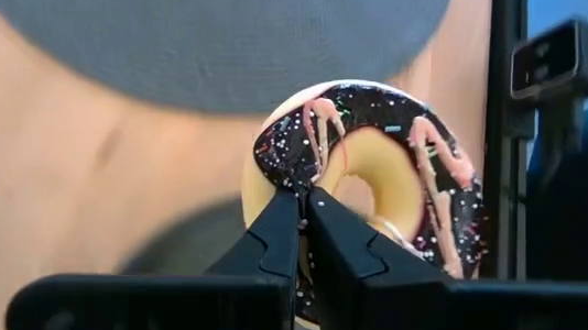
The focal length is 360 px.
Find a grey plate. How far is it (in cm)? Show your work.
Pixel: (209, 24)
Endpoints: (15, 26), (436, 26)
Apparent span = 436 − 15 = 421 px
Physical span ≈ 30.3 cm
Distance from the camera = focal length × physical span ÷ apparent span = 360 × 30.3 ÷ 421 = 25.9 cm
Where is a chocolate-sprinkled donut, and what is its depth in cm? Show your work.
Pixel: (358, 117)
Endpoints: (278, 110), (484, 212)
Apparent span = √((484 − 278)² + (212 − 110)²) = 230 px
Physical span ≈ 8.0 cm
Distance from the camera = focal length × physical span ÷ apparent span = 360 × 8.0 ÷ 230 = 12.5 cm
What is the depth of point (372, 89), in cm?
12.5
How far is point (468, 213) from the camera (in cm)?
12.1
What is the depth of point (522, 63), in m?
0.254
